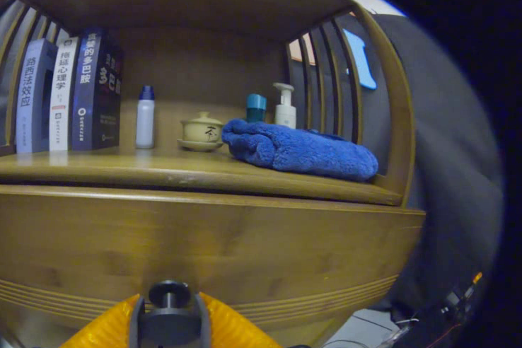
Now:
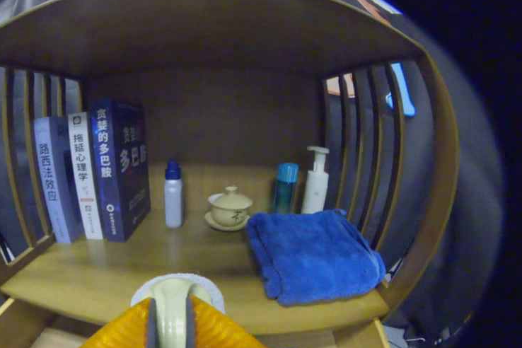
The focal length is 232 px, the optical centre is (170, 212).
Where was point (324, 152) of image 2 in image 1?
[289, 88]
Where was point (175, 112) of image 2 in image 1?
[152, 58]
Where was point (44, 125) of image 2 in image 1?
[38, 45]
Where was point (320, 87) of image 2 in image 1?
[283, 51]
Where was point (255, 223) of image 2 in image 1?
[232, 126]
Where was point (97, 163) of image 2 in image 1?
[78, 73]
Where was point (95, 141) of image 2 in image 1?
[80, 55]
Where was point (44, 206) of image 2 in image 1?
[14, 117]
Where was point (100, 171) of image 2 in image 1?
[79, 79]
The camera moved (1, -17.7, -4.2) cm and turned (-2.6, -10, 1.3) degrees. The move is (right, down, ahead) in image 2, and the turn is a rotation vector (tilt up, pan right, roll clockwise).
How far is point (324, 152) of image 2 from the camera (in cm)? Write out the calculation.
In image 1: (289, 88)
Lens distortion: too large to triangulate
Depth by eye ≈ 33.4 cm
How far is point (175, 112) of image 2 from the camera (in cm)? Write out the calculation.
In image 1: (152, 58)
Lens distortion: too large to triangulate
Depth by eye ≈ 42.9 cm
